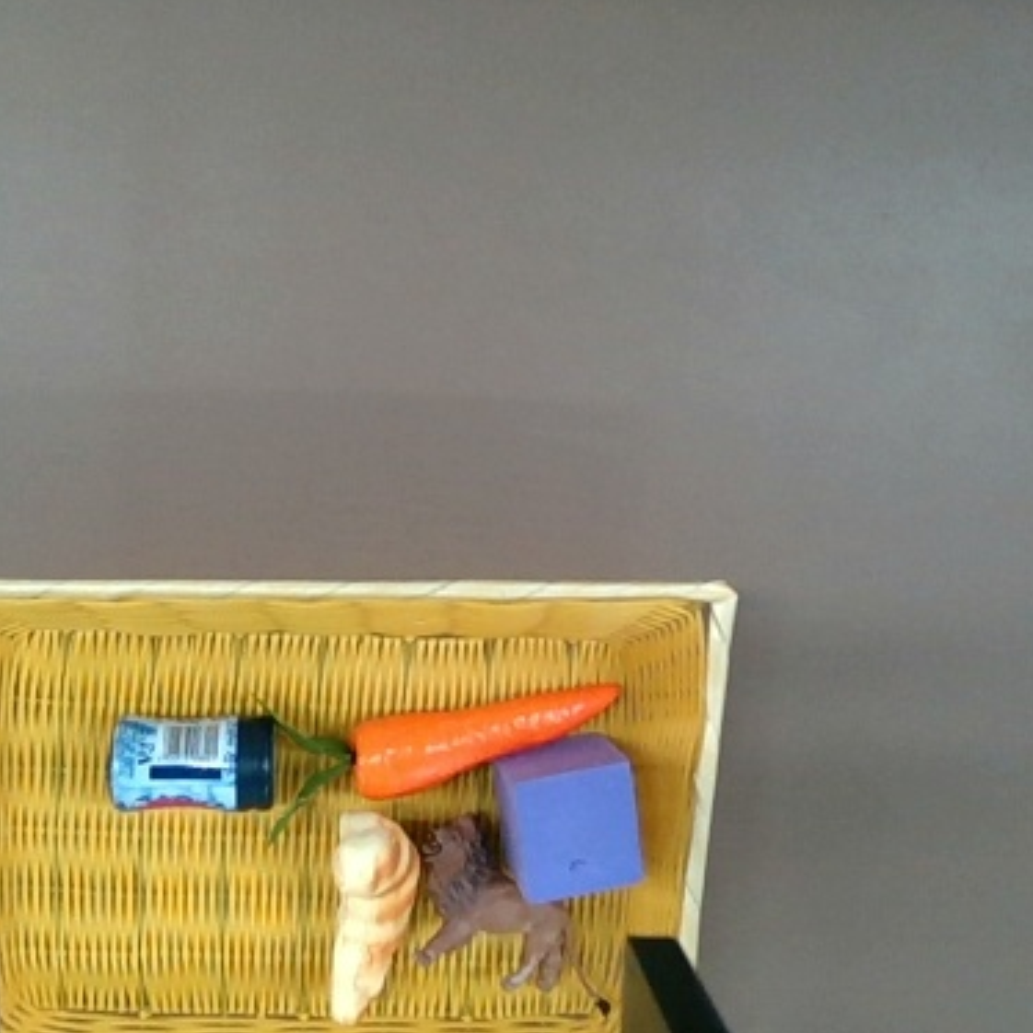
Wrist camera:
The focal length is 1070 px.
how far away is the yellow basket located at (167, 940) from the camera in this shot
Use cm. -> 57.5 centimetres.
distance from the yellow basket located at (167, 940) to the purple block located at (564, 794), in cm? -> 23.4 centimetres.
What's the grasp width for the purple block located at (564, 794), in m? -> 0.062 metres.
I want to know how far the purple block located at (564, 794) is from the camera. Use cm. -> 50.9 centimetres.
